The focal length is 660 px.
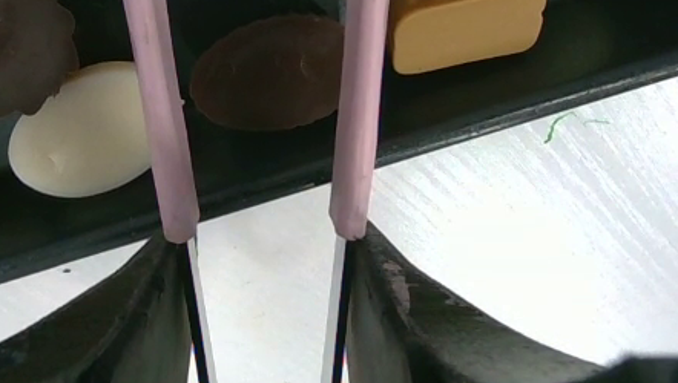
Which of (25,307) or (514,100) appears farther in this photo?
(25,307)

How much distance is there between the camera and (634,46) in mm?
147

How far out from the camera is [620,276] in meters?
0.231

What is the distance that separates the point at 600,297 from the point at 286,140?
14.2 cm

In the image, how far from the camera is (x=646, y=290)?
239 millimetres

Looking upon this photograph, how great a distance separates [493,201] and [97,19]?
12.0 centimetres

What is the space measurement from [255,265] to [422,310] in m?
0.110

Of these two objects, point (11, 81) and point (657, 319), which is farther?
point (657, 319)

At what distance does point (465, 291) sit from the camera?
22.1 centimetres

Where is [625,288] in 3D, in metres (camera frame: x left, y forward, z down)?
(-0.095, 0.236, 0.032)

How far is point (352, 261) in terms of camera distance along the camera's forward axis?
0.404ft

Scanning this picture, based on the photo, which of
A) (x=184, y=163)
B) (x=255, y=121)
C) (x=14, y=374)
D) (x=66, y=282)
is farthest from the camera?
(x=66, y=282)

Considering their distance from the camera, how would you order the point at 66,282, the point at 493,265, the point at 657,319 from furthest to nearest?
the point at 657,319, the point at 493,265, the point at 66,282

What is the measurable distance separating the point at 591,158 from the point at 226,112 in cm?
11.0

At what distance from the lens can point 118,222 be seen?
14.7 centimetres

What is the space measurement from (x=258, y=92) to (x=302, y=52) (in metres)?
0.013

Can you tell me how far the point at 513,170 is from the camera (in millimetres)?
191

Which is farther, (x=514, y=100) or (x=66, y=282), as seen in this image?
(x=66, y=282)

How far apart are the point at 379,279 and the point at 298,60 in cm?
5.3

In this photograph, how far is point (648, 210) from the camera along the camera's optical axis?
21.3 centimetres

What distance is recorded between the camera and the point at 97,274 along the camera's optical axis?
0.186 metres

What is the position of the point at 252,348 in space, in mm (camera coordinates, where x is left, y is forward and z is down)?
(29, 219, 51)

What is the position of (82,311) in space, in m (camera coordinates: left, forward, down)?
(0.034, 0.087, 0.016)
